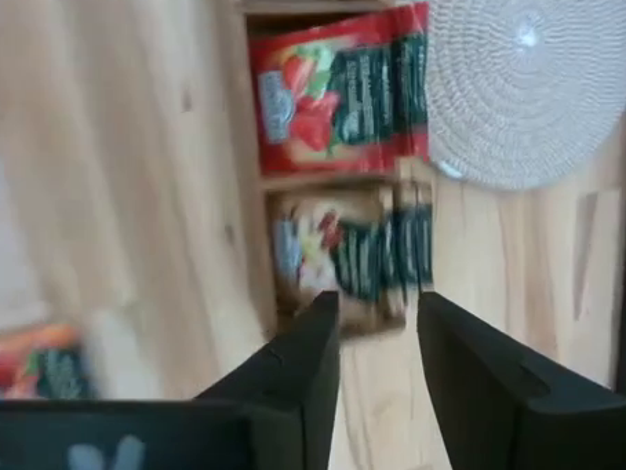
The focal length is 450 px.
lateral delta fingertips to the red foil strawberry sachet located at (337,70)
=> 1.1 cm left to line up with the red foil strawberry sachet located at (337,70).
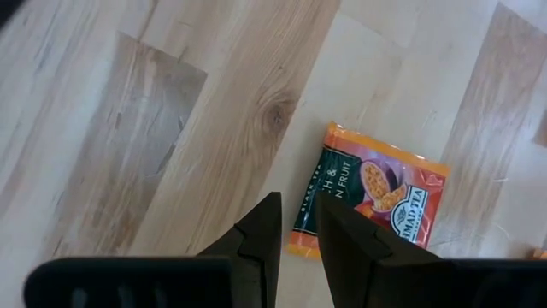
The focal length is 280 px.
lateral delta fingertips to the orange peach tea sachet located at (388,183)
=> 4.8 cm right to line up with the orange peach tea sachet located at (388,183).
